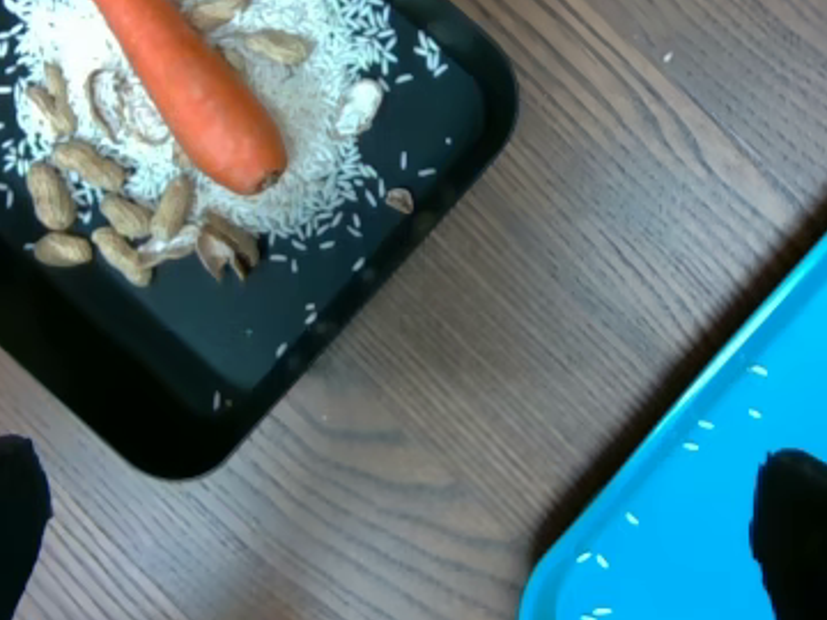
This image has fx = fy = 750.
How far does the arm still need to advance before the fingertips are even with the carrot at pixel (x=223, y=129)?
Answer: 0.154 m
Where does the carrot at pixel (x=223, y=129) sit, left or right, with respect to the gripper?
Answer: Left
